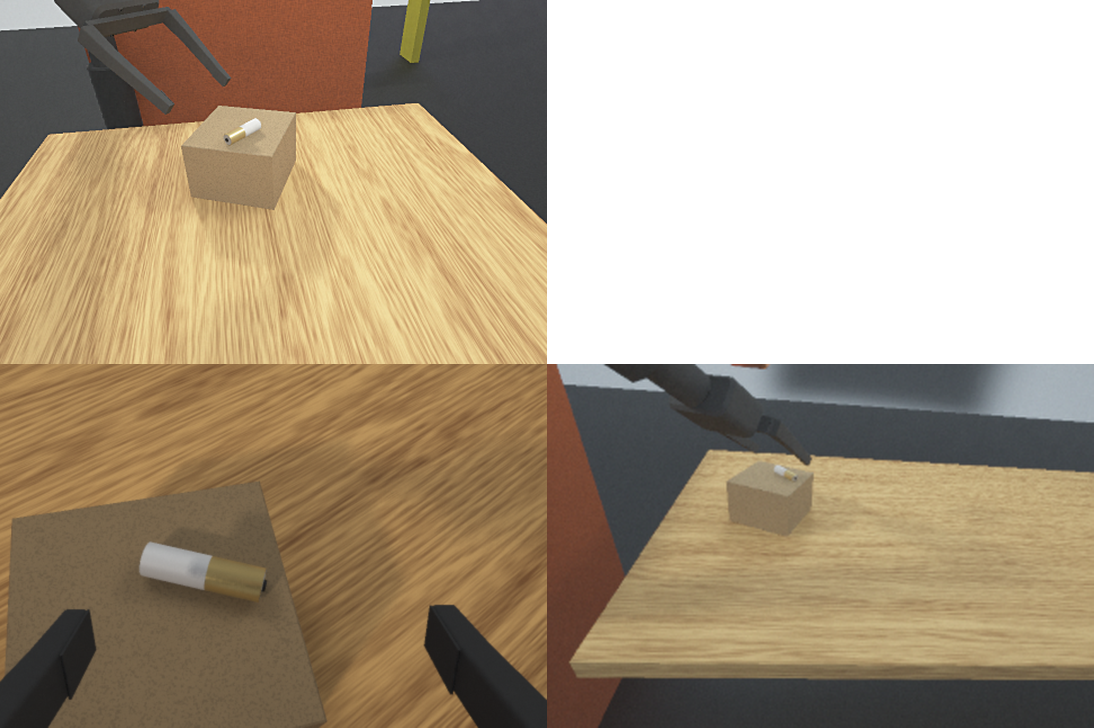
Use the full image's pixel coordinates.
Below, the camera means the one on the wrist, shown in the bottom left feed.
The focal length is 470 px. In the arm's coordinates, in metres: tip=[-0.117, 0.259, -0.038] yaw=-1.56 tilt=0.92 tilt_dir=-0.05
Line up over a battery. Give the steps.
Battery: at (202, 571)
Going straight down, the gripper lands at: (249, 671)
Error right in the image ≈ -0.020 m
Error up in the image ≈ 0.035 m
Image right, in the arm's axes = (cos(yaw), sin(yaw)) = (cos(-1.56), sin(-1.56)) = (0.011, -1.000)
Image up, in the arm's axes = (-sin(yaw), cos(yaw)) = (1.000, 0.011)
Move = error right × image right + error up × image up = -0.020 × (0.011, -1.000) + 0.035 × (1.000, 0.011) = (0.035, 0.020) m
Target = tip + move = (-0.117, 0.259) + (0.035, 0.020) = (-0.082, 0.279) m
Length of the move = √(0.035² + 0.020²) = 0.040 m
Lined up before the move (within 0.02 m)? 0.040 ≥ 0.02, so no
